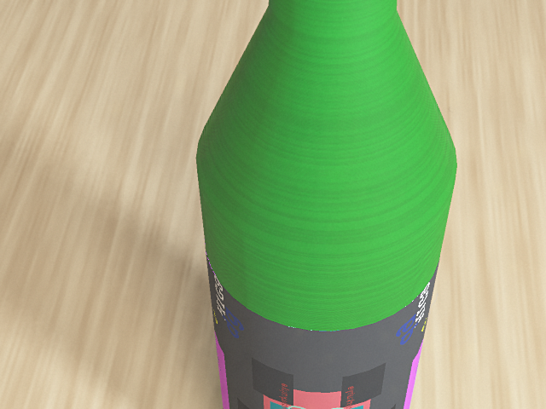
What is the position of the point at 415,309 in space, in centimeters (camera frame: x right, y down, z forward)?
(4.4, 3.3, 28.4)

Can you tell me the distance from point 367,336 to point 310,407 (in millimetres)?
43

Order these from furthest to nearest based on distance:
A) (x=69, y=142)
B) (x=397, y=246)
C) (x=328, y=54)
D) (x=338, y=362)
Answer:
(x=69, y=142)
(x=338, y=362)
(x=397, y=246)
(x=328, y=54)

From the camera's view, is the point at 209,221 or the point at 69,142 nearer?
the point at 209,221

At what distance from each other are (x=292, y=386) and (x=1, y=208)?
0.263 m

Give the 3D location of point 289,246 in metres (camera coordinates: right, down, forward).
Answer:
(0.004, 0.011, 0.244)

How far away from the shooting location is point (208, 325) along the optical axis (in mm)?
451

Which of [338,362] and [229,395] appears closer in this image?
[338,362]

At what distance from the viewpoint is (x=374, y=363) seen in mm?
291

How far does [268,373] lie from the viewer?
0.297m

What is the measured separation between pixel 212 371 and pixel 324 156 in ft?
0.742

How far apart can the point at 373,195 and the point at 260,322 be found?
0.204ft

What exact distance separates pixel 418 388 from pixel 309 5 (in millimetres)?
259

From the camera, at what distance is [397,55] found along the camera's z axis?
22.8 centimetres

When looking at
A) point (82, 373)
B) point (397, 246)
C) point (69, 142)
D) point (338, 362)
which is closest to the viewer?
point (397, 246)

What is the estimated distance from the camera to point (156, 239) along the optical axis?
1.598 ft

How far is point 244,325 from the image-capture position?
0.936ft

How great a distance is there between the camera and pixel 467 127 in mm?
539

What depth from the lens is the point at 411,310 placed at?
0.923 ft

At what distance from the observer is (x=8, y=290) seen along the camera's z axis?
46.6 centimetres

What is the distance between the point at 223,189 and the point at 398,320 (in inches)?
2.80

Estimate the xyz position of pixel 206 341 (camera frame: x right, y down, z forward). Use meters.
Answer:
(-0.032, 0.066, 0.445)
